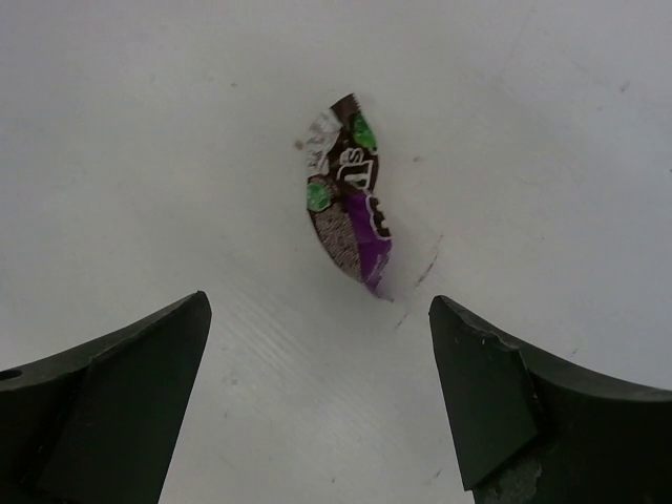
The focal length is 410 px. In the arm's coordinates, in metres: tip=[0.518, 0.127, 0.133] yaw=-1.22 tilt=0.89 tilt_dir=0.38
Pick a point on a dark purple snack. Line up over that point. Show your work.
Dark purple snack: at (352, 200)
Going straight down, the gripper lands at: (332, 283)
Offset right in the picture ≈ 0.012 m
Offset up in the picture ≈ 0.048 m
Picture right, in the arm's axes = (cos(yaw), sin(yaw)) = (cos(-1.22), sin(-1.22)) = (0.344, -0.939)
Picture up, in the arm's axes = (-sin(yaw), cos(yaw)) = (0.939, 0.344)
Move = offset right × picture right + offset up × picture up = 0.012 × (0.344, -0.939) + 0.048 × (0.939, 0.344) = (0.049, 0.005) m
New position = tip + move = (0.518, 0.127) + (0.049, 0.005) = (0.567, 0.132) m
Distance to move = √(0.049² + 0.005²) = 0.049 m
Already lined up (within 0.02 m)? 0.049 ≥ 0.02, so no
